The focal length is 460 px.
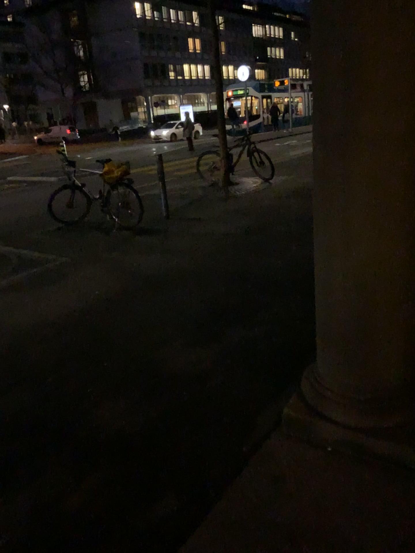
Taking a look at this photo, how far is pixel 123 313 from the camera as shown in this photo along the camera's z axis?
3.65 m

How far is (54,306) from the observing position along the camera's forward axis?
392 cm

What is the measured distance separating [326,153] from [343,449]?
120 cm

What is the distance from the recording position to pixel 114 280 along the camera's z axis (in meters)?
4.39

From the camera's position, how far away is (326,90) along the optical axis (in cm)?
160

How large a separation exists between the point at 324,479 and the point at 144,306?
221 cm

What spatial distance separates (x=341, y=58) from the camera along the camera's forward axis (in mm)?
1529

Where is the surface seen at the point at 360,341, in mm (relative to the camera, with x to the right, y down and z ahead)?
(620, 285, 1854)

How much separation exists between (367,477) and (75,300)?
289 cm

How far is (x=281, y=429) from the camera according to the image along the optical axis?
210cm

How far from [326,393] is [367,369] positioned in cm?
21

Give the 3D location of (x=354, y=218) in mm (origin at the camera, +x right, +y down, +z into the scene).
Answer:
(541, -191, 1688)

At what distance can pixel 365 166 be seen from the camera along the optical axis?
161cm

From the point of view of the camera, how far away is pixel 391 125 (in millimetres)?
1557

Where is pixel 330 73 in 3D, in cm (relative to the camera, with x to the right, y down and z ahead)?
(42, -67, 157)

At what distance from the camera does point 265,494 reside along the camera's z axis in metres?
1.76
